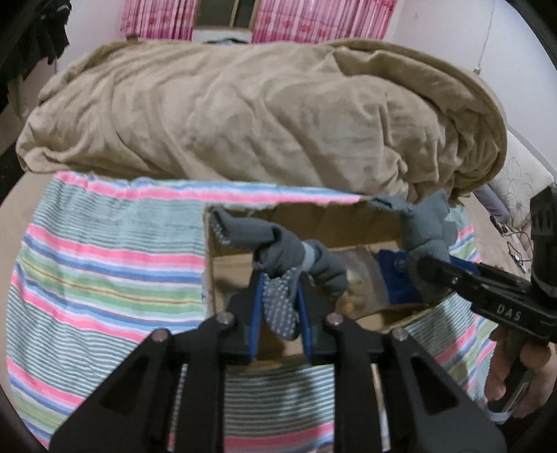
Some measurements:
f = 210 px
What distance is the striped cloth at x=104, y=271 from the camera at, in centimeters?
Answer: ~16.3 cm
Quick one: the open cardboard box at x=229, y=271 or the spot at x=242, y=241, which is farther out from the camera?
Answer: the open cardboard box at x=229, y=271
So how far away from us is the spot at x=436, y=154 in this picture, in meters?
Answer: ~0.305 m
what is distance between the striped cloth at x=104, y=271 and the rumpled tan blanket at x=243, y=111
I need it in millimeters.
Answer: ~266 mm
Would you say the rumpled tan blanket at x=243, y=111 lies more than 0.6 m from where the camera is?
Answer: no
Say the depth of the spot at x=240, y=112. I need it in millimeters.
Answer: ~266 mm
